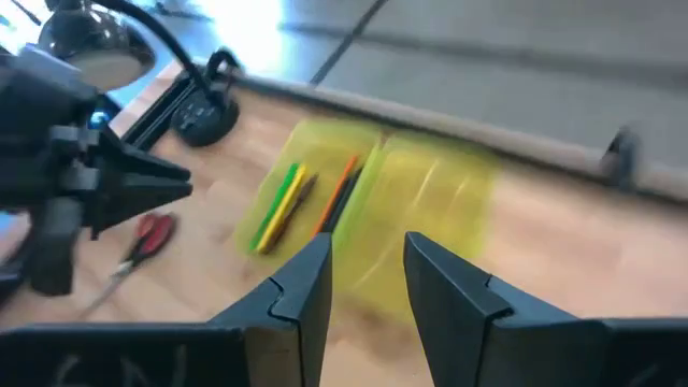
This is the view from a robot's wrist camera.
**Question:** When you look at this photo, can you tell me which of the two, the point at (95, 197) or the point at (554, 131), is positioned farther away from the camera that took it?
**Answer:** It's the point at (554, 131).

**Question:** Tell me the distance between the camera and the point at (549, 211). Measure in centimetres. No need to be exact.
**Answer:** Looks like 38 cm.

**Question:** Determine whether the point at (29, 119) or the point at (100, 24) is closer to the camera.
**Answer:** Should be the point at (29, 119).

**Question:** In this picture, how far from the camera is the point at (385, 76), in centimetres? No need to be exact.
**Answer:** Depth: 184 cm.

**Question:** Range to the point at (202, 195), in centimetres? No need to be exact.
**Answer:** It's 56 cm away.

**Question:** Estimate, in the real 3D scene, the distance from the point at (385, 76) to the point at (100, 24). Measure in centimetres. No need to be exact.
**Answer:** I'd say 158 cm.

